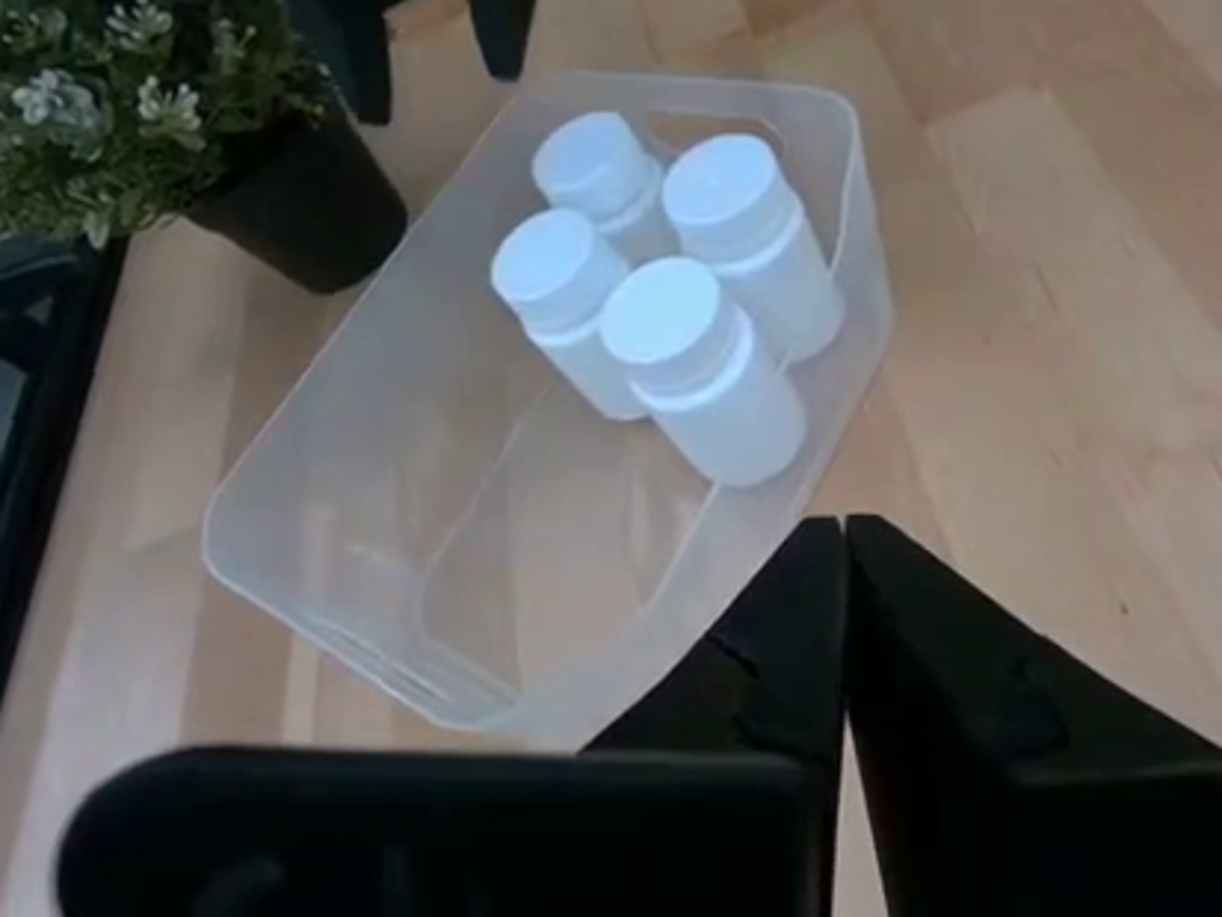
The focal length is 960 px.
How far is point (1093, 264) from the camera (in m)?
0.303
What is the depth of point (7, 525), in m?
0.420
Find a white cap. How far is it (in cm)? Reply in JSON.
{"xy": [557, 267], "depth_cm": 28.8}
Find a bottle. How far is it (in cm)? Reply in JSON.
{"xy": [708, 383], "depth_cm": 26.5}
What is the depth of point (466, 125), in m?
0.487
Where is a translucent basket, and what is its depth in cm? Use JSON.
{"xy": [486, 536], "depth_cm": 33.7}
